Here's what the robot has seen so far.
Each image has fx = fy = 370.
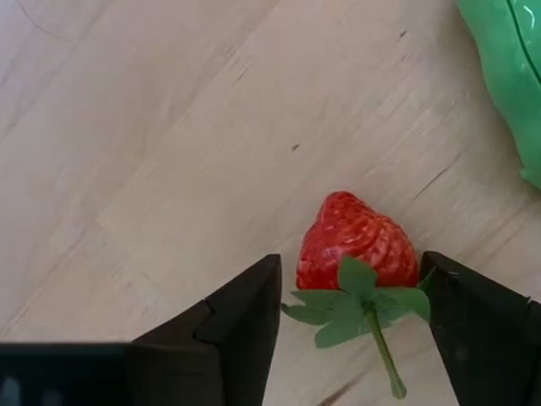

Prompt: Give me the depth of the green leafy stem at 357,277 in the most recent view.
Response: 7.8 cm.

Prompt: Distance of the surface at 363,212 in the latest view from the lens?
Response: 9.0 cm.

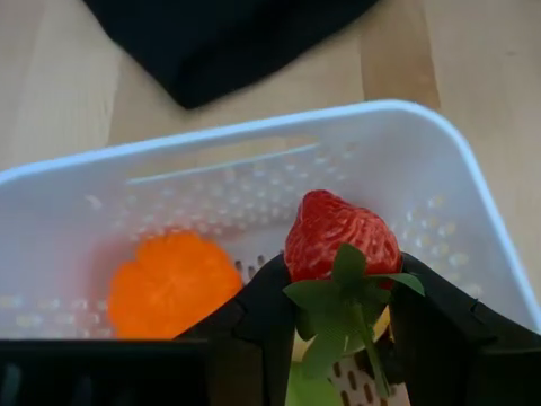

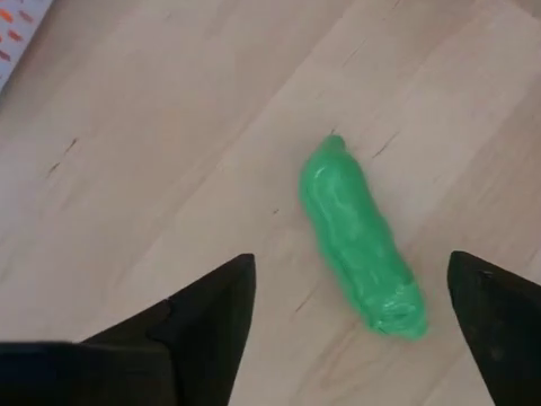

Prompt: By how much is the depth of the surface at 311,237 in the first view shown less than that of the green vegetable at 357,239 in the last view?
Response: 4.6 cm.

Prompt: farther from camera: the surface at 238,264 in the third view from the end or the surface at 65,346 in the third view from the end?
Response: The surface at 238,264 in the third view from the end.

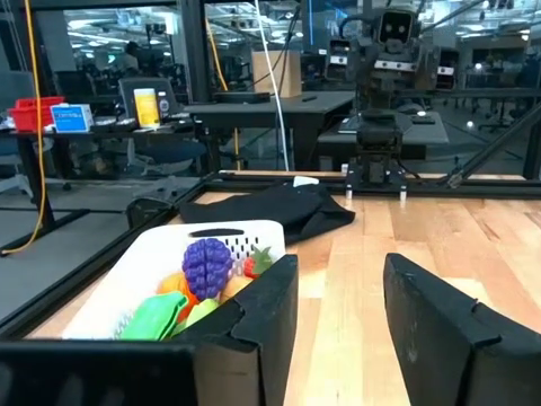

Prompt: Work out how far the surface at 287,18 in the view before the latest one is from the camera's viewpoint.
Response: 18.2 cm.

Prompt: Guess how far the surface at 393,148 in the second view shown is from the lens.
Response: 12.7 cm.

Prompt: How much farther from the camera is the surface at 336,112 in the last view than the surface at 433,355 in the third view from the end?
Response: 103.8 cm.

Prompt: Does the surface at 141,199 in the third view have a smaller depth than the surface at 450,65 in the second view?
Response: Yes.

